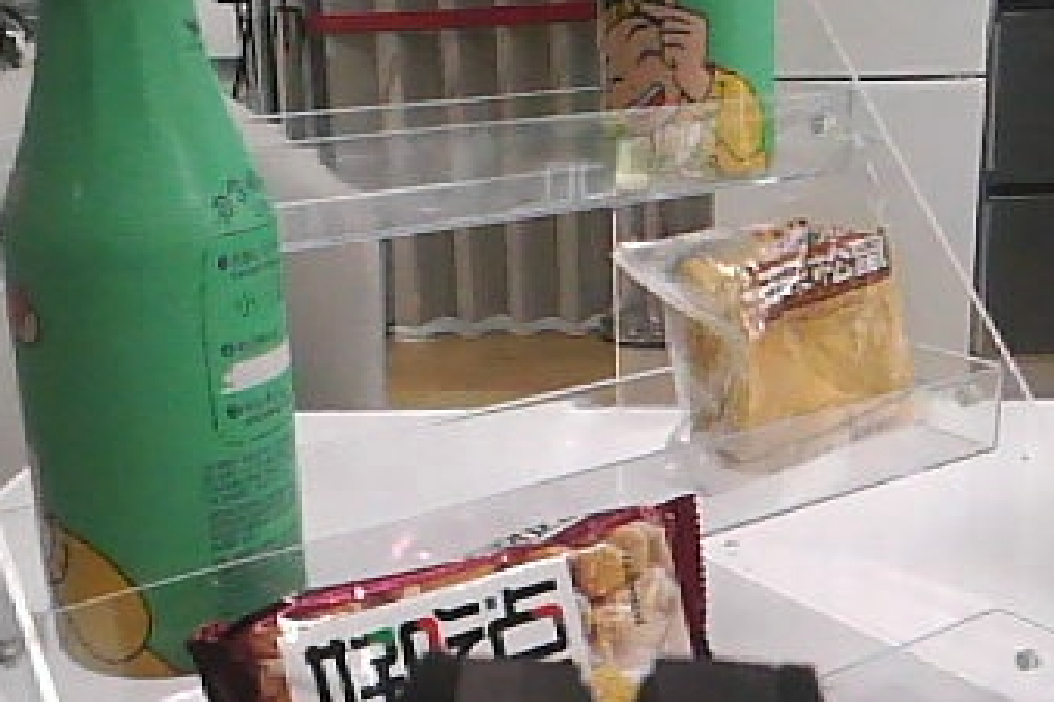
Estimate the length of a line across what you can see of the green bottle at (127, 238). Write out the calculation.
Physical size ≈ 6.4 cm
Edges: (0, 255), (274, 219)
Apparent size = sqrt((274 - 0)^2 + (255 - 219)^2) = 276 px
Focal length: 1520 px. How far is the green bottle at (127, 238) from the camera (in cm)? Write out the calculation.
Depth = focal length * physical size / apparent size = 1520 * 6.4 / 276 = 35.2 cm
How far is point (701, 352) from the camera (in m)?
0.519
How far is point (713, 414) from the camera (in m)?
0.512
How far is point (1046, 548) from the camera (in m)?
0.720
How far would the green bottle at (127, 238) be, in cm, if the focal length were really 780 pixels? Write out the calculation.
Depth = focal length * physical size / apparent size = 780 * 6.4 / 276 = 18.1 cm
